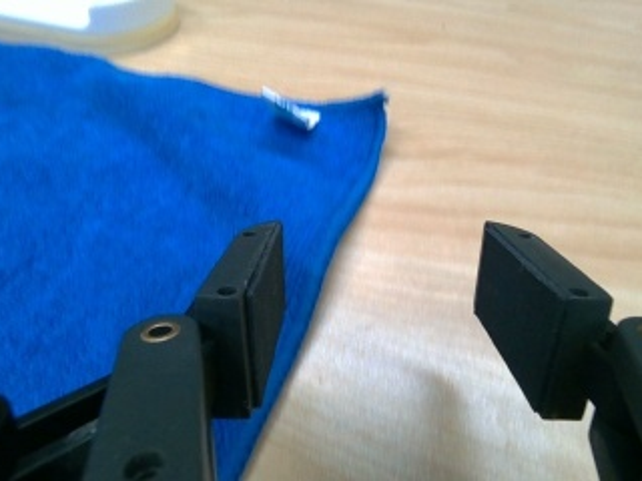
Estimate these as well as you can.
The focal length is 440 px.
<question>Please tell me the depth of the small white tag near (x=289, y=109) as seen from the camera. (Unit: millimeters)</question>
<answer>187 mm.</answer>
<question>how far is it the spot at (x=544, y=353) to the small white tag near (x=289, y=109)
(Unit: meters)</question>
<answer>0.146 m.</answer>
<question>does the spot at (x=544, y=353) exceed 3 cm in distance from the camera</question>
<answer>Yes.</answer>
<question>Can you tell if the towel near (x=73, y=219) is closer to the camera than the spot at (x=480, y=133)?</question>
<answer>Yes.</answer>
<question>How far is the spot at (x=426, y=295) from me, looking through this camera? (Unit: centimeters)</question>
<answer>13.8 cm.</answer>
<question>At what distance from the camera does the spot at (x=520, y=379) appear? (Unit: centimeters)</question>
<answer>8.3 cm.</answer>
